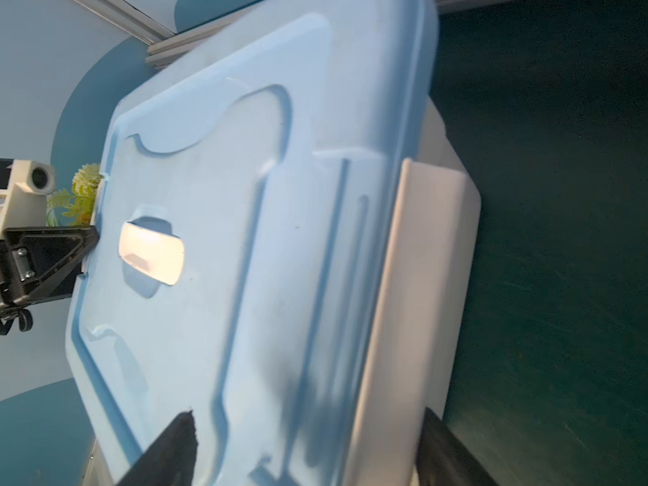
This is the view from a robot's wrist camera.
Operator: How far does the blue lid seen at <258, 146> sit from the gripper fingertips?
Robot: Roughly 9.8 cm
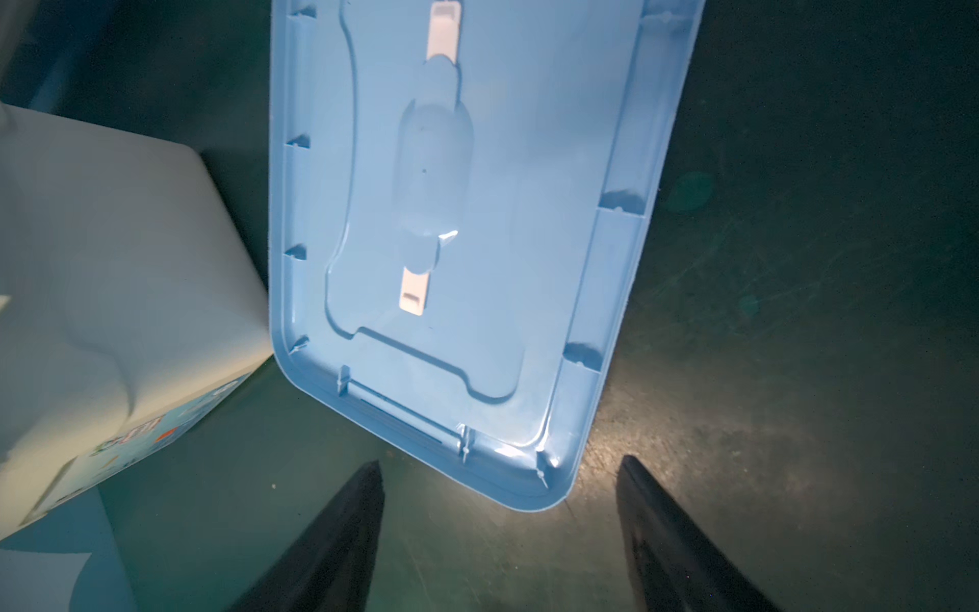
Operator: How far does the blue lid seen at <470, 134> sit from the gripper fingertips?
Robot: Roughly 15.7 cm
